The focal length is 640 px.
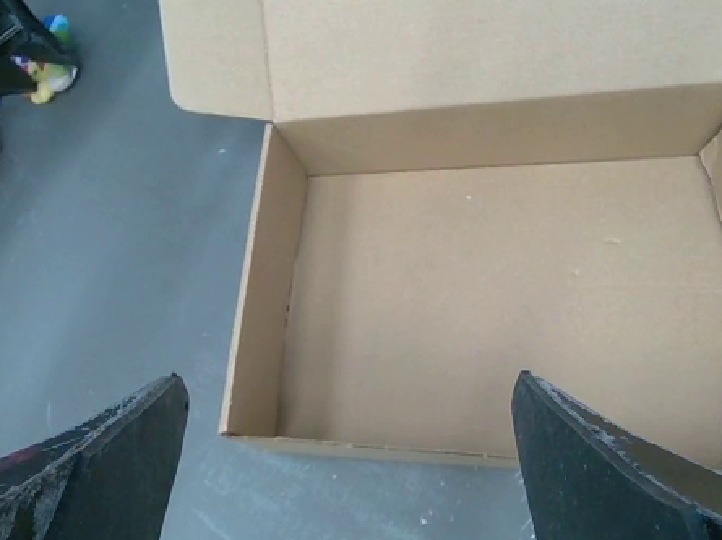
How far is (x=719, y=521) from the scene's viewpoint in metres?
0.069

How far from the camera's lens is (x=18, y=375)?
430 mm

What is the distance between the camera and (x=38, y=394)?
0.420 m

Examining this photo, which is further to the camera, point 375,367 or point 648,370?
point 375,367

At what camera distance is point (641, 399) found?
0.323 meters

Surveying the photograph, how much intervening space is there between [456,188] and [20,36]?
0.985 feet

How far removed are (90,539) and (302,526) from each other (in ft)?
0.887

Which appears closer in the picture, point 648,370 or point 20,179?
point 648,370

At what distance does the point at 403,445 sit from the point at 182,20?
0.266 metres

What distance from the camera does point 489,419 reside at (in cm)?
33.9

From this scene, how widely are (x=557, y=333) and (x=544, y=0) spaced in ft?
0.563

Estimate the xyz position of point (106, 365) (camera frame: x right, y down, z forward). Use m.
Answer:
(-0.167, 0.063, 0.414)

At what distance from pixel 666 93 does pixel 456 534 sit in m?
0.248

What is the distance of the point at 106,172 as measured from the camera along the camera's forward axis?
0.473 meters

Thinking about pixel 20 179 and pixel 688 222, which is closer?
pixel 688 222

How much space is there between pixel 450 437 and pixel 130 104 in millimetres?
345

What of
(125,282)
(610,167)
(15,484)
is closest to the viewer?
(15,484)

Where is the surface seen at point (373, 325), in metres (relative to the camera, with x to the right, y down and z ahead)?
(0.008, 0.033, 0.376)

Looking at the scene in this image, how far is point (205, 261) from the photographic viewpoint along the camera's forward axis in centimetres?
42.3

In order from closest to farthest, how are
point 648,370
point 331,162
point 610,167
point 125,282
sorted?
point 648,370
point 610,167
point 331,162
point 125,282

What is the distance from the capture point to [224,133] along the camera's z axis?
0.457 metres

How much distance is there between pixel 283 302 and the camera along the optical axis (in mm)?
383

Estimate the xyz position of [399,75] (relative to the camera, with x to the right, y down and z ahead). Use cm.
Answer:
(2.1, -10.4, 34.7)
